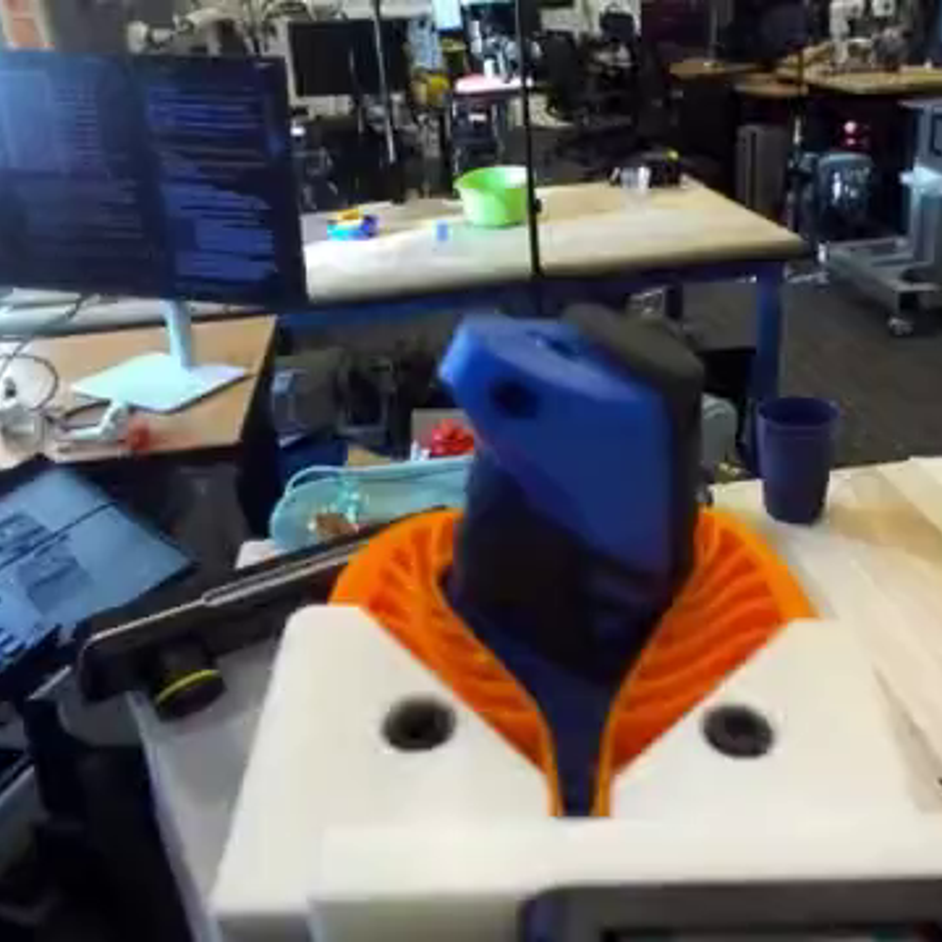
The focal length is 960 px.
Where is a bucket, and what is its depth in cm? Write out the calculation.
Location: (493, 187)
Edges: (459, 196), (524, 196)
Size in the image = 524 - 459 = 65 px
Actual size ≈ 15.6 cm
Distance = focal length * actual size / size in the image = 960 * 15.6 / 65 = 230.4 cm
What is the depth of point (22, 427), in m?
1.335
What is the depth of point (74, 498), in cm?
93.1
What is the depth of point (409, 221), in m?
2.419
